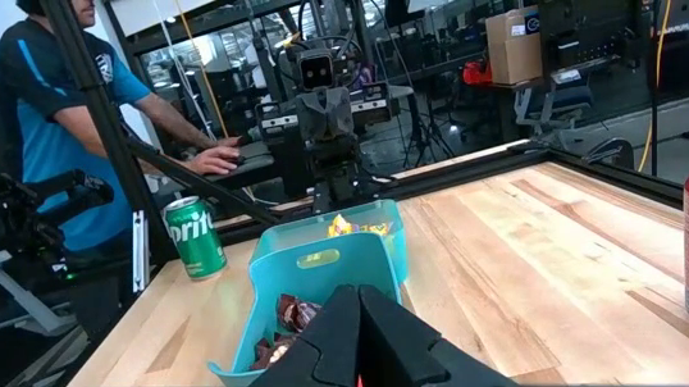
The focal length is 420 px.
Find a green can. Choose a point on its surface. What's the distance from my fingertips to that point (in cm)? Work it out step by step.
Where the fingertips would meet: at (362, 301), depth ≈ 10.9 cm
Green can: at (187, 217), depth ≈ 61.8 cm
Ahead = object depth - fingertip depth = 61.8 - 10.9 = 50.9 cm
Right of the fingertips ≈ -21.0 cm
Down from the fingertips ≈ -3.8 cm
Distance = √(ahead² + right² + down²) = √(50.9² + (-21.0)² + (-3.8)²) = 55.2 cm
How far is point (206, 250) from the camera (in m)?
0.64
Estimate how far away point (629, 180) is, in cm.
54.8
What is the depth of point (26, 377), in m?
2.24
